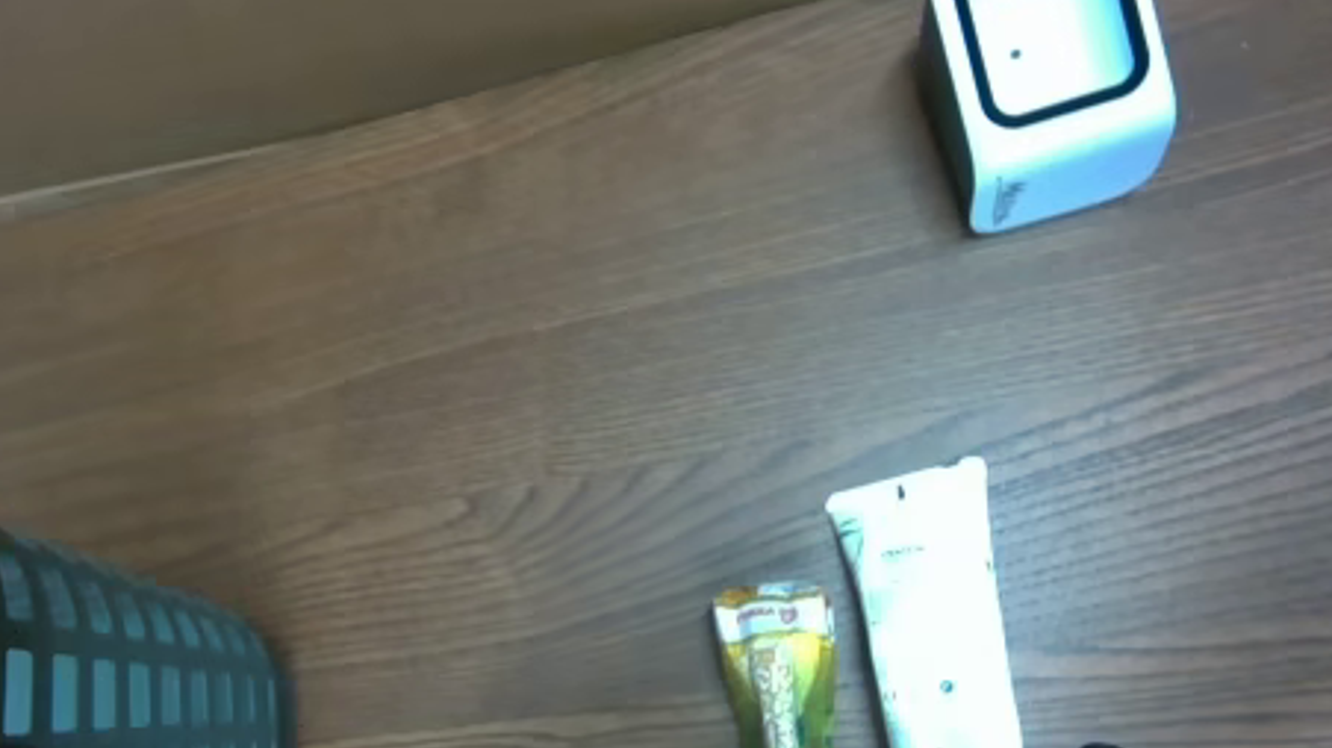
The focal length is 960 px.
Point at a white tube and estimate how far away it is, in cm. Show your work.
Position in the image: (909, 519)
Endpoints: (889, 723), (1015, 706)
Size in the image = sqrt((1015 - 889)**2 + (723 - 706)**2) = 127 px
True size ~ 5.4 cm
Distance from the camera = focal length * true size / size in the image = 960 * 5.4 / 127 = 40.8 cm
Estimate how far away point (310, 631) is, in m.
0.541
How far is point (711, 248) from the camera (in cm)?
53.3
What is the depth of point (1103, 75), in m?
0.431
